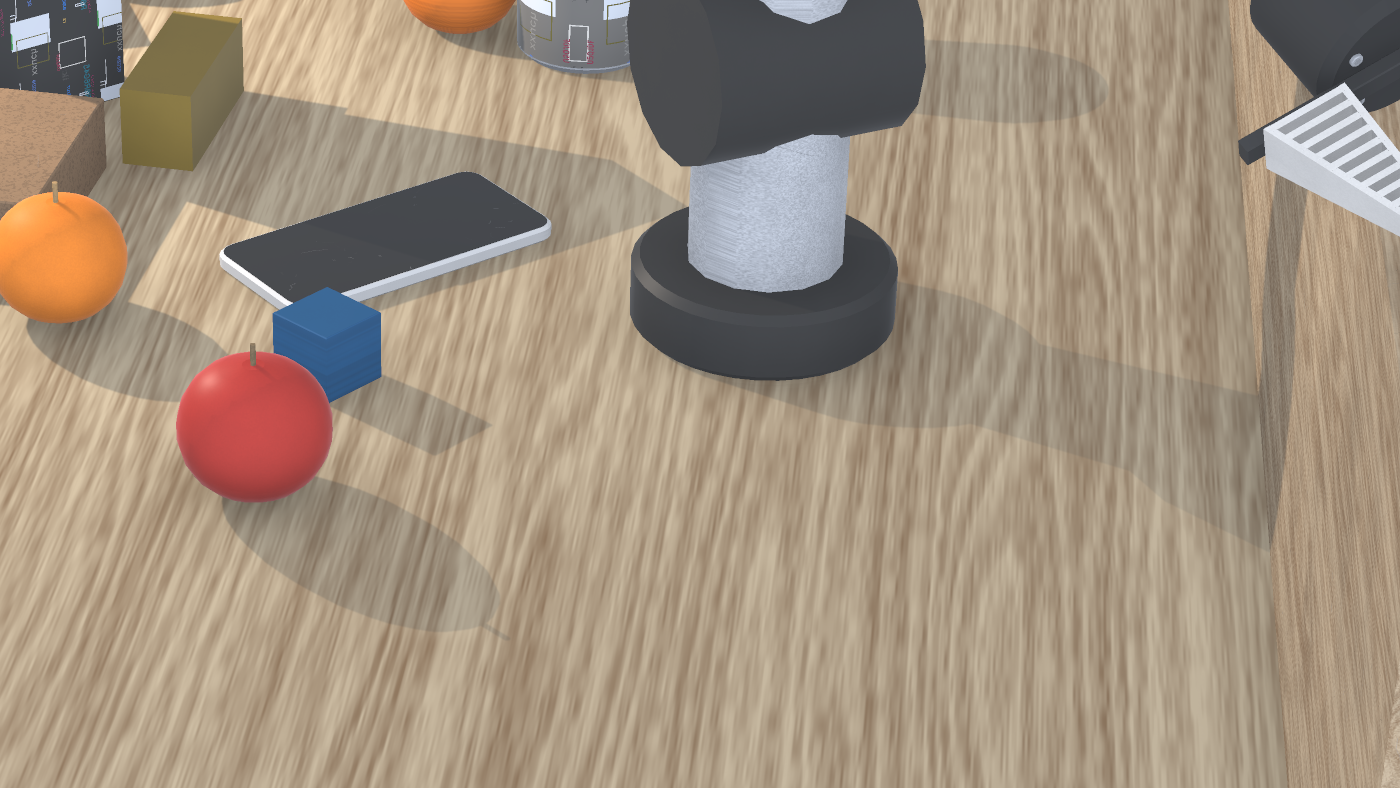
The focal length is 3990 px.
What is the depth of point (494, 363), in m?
1.878
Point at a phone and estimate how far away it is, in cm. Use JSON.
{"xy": [387, 241], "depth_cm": 196.2}
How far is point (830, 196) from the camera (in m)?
1.865
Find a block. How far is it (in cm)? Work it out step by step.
Position in the image: (331, 340)
Opposite edges: (308, 296), (355, 389)
Size in pixels = sqrt((355 - 308)**2 + (389 - 296)**2) = 104 px
True size ~ 4.8 cm
Depth = focal length * true size / size in pixels = 3990 * 4.8 / 104 = 184.2 cm
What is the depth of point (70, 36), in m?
2.071
